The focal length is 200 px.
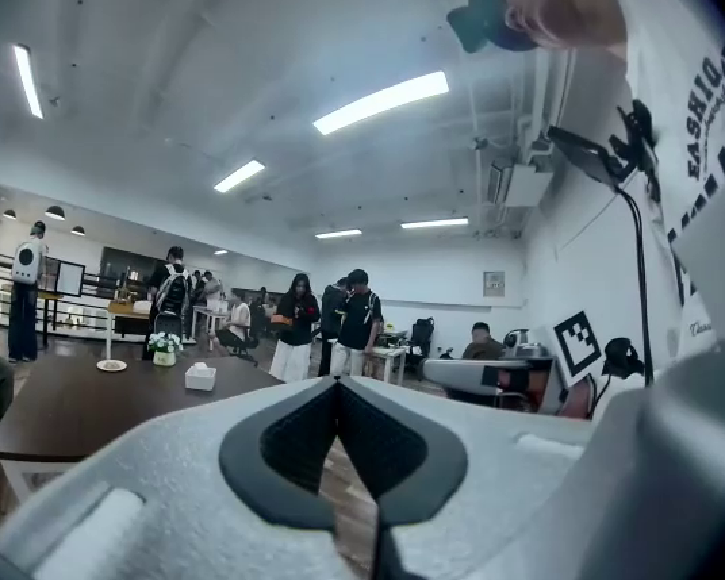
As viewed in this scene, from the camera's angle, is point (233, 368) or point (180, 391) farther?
point (233, 368)

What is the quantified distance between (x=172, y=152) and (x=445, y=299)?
6.605 m

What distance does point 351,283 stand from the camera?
223.7cm

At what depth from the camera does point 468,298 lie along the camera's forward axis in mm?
4595

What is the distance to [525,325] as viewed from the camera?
3865 millimetres

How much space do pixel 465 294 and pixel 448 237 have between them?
56.31 inches

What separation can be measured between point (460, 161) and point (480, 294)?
117.66 inches

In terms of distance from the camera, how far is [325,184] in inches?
144.88

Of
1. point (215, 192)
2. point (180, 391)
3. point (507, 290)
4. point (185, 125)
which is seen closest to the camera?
point (180, 391)

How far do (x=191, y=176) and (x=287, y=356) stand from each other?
13.404 feet

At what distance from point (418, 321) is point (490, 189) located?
323.4 centimetres

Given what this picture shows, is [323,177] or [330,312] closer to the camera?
[330,312]

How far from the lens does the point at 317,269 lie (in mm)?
6137

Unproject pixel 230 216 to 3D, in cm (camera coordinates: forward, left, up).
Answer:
(395.2, 300.9, 167.8)

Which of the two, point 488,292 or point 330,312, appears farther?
point 488,292

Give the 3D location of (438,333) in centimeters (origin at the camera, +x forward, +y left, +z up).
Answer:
(480.3, -184.5, -104.6)

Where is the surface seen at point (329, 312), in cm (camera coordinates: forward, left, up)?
(281.4, 46.0, -32.4)

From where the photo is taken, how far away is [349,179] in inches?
136.47

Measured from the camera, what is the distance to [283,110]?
2054 mm

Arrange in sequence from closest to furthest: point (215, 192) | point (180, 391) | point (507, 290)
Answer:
point (180, 391)
point (215, 192)
point (507, 290)

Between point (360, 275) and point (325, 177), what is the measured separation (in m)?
2.397

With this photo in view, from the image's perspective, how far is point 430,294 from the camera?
490.5 cm

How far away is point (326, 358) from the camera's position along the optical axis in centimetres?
282.6
